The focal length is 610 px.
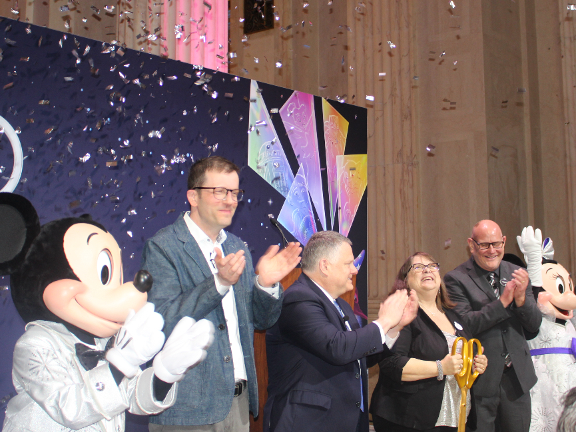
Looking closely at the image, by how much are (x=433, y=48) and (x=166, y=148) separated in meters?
4.52

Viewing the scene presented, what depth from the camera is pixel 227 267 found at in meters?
2.30

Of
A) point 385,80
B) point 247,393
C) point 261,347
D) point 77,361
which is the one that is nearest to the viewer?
point 77,361

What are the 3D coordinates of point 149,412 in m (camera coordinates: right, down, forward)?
(-0.47, 0.66, 2.09)

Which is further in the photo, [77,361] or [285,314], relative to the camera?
[285,314]

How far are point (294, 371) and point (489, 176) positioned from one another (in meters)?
4.36

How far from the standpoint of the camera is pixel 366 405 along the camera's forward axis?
323 cm

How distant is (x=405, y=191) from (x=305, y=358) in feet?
13.8

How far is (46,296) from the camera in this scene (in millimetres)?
2143

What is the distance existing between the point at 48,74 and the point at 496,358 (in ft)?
9.05

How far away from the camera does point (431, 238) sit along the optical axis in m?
6.66

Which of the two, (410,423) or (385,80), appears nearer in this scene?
(410,423)

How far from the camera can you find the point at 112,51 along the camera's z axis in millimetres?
2959

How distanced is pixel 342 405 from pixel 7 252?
152 centimetres

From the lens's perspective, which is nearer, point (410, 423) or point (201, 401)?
point (201, 401)

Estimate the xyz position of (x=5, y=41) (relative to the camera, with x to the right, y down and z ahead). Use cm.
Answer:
(-118, -73, 261)

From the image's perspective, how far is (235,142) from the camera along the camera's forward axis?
11.3ft

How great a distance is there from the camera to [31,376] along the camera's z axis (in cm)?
199

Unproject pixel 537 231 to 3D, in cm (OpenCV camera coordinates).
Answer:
(155, 10, 374)

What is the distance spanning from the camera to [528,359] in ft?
11.7

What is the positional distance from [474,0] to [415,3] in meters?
0.67

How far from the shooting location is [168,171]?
3.14 metres

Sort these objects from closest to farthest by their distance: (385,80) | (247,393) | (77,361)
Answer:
(77,361)
(247,393)
(385,80)
